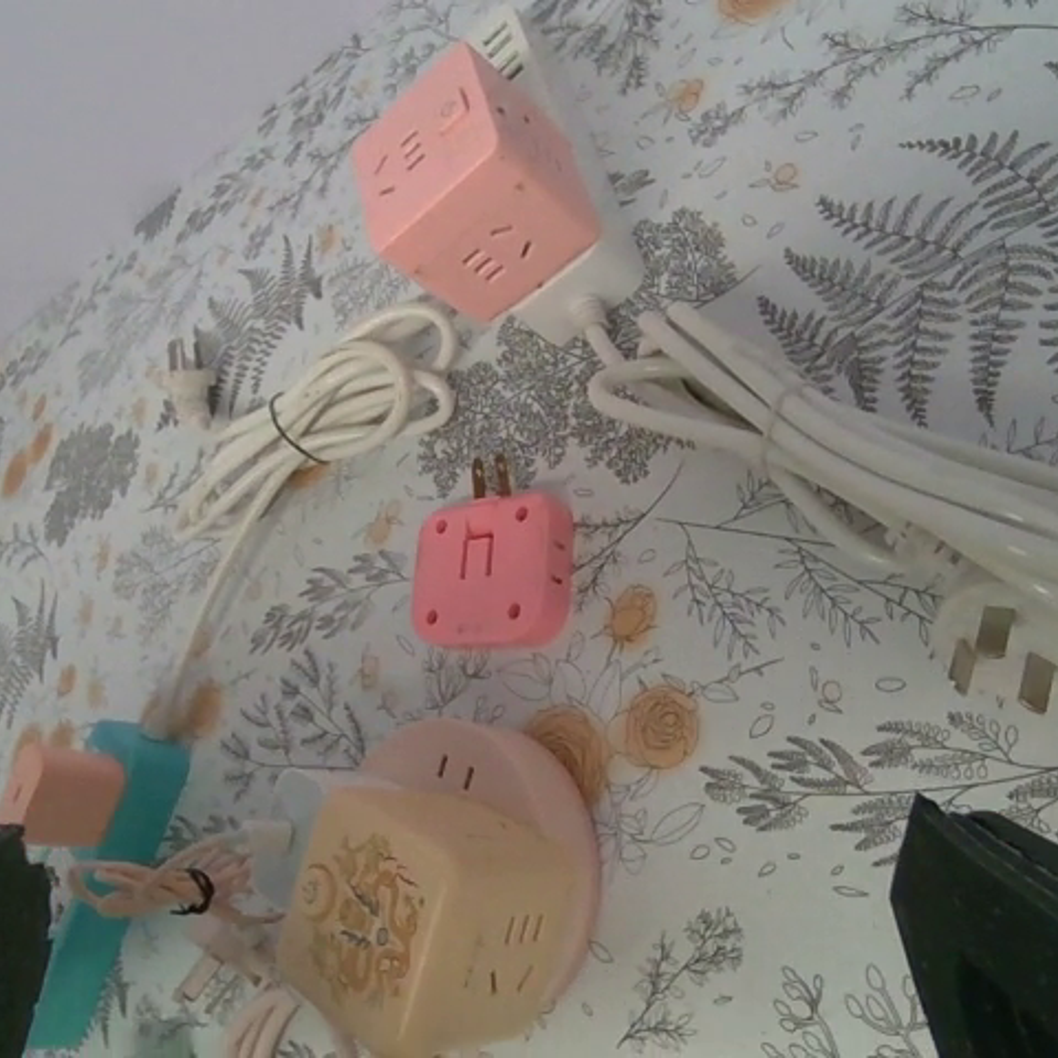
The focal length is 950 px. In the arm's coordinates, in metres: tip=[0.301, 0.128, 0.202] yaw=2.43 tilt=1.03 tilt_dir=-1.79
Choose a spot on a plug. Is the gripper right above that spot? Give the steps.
Plug: at (490, 600)
Spot straight below the gripper: (995, 917)
Offset right in the image ≈ -0.142 m
Offset up in the image ≈ 0.110 m
Image right, in the arm's axes = (cos(yaw), sin(yaw)) = (cos(2.43), sin(2.43)) = (-0.757, 0.653)
Image up, in the arm's axes = (-sin(yaw), cos(yaw)) = (-0.653, -0.757)
Move = offset right * image right + offset up * image up = -0.142 * (-0.757, 0.653) + 0.110 * (-0.653, -0.757) = (0.036, -0.176) m
Goal = tip + move = (0.301, 0.128) + (0.036, -0.176) = (0.337, -0.048) m
Distance to move = sqrt(0.036^2 + (-0.176)^2) = 0.180 m
Lined up (within 0.02 m)? 0.180 >= 0.02, so no
